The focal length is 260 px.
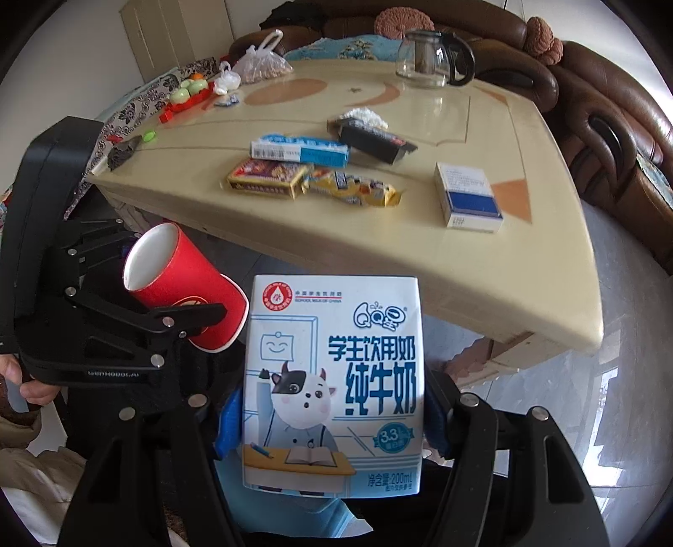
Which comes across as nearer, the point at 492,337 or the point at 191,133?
the point at 492,337

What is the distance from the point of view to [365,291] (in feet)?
0.294

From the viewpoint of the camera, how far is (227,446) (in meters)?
0.065

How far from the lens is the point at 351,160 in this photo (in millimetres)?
299

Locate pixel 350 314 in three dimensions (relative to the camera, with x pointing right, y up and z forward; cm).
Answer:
(0.6, -1.0, 8.6)

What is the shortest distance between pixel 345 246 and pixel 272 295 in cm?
16.1

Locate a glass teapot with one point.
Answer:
(433, 59)

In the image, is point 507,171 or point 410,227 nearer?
point 410,227

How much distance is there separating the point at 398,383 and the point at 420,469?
33mm

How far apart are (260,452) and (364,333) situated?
54 mm

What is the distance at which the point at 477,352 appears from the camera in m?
0.390

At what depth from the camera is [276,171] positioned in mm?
265

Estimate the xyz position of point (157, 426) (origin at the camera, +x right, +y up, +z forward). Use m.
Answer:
(-0.057, -0.047, 0.060)

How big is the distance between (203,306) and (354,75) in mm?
672

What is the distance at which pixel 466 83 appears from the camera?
15.30 inches

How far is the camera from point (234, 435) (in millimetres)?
72

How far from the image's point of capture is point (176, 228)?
136 mm
